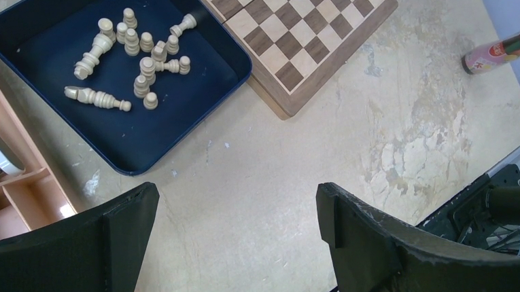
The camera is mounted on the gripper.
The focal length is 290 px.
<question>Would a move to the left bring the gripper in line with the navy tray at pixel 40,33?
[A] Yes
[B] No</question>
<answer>A</answer>
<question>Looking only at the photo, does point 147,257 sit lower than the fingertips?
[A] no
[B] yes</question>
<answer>B</answer>
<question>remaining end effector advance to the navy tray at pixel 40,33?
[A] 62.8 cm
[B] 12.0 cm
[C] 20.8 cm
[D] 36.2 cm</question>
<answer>C</answer>
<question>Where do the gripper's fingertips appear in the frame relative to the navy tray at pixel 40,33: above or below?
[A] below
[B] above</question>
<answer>A</answer>
